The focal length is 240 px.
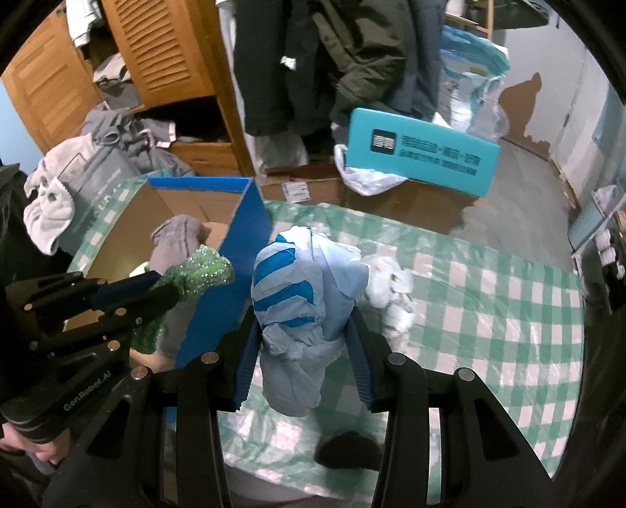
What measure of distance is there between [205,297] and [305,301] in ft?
0.529

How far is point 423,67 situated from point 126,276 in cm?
67.7

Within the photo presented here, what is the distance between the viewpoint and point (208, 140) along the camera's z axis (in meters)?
0.978

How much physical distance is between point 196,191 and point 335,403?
35.7 cm

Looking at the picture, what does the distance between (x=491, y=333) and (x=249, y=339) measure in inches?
14.01

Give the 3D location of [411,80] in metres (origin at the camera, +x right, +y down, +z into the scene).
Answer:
(0.226, -0.360, 0.370)

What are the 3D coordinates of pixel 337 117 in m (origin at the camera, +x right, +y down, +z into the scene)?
(0.074, -0.289, 0.452)

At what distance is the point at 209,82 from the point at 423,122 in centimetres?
60.8

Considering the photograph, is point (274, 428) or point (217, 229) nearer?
point (274, 428)

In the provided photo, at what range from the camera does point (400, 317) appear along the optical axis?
0.848ft

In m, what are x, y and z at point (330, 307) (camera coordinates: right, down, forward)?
(0.012, 0.024, 0.103)

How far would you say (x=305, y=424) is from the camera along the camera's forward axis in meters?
0.235

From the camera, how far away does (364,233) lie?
1.149 feet

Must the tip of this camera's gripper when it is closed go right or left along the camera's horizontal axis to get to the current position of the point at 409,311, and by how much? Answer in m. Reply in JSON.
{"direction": "right", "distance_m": 0.125}

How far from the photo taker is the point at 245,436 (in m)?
0.223

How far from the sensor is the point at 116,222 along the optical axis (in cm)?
30.1

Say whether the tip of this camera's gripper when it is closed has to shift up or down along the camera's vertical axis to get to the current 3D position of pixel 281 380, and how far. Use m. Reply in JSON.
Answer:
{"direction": "down", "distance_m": 0.023}

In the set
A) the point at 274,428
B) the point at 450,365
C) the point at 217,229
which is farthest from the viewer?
the point at 217,229

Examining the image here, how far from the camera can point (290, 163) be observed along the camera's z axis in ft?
2.741

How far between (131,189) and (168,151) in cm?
50.1

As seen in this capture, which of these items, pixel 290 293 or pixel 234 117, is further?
pixel 234 117

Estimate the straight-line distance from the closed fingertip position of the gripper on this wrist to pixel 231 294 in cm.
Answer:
17.5

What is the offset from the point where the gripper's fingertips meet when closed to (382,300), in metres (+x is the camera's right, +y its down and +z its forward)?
(0.093, 0.020, 0.145)

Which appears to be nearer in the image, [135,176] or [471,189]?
[471,189]

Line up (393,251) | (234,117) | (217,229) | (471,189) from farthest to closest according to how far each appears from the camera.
(234,117)
(471,189)
(217,229)
(393,251)

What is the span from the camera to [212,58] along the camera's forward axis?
511mm

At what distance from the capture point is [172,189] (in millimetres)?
355
